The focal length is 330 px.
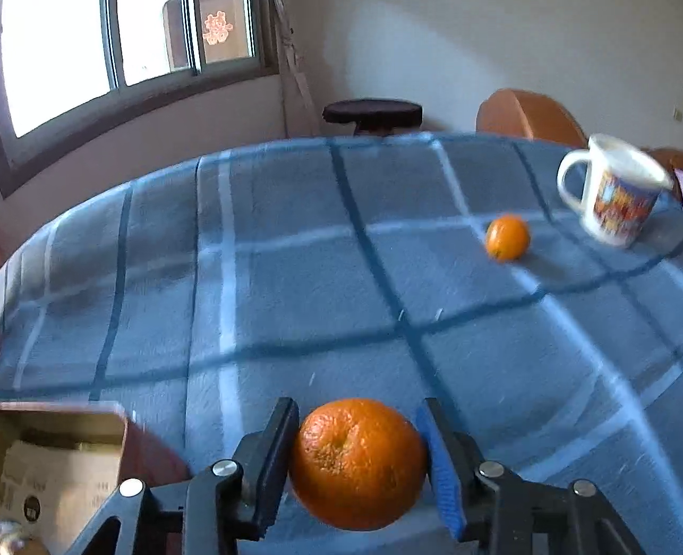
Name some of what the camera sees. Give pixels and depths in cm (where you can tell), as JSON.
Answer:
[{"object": "small orange", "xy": [506, 236], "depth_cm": 22.3}, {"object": "open cardboard box", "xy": [53, 476]}, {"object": "blue plaid tablecloth", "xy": [298, 301], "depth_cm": 20.3}]

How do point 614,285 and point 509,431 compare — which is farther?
point 614,285

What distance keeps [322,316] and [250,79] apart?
79.34 inches

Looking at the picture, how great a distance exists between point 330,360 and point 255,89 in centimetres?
207.3

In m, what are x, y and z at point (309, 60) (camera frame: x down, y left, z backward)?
(-1.672, 0.257, -2.091)

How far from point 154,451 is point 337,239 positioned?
7.55 inches

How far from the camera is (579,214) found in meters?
0.30

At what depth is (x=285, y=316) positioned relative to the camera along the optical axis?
0.19 metres

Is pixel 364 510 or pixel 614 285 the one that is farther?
pixel 614 285

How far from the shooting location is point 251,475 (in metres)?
0.07

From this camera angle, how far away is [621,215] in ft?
0.76

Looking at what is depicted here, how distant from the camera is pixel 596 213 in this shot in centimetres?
26.0

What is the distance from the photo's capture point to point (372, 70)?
203.8 cm

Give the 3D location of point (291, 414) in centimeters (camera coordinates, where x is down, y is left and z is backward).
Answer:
(4.6, 1.7, -10.3)

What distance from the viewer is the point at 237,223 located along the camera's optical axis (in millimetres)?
260

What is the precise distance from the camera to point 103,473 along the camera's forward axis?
0.11 m

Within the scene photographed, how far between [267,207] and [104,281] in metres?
0.16

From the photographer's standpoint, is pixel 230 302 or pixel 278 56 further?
pixel 278 56
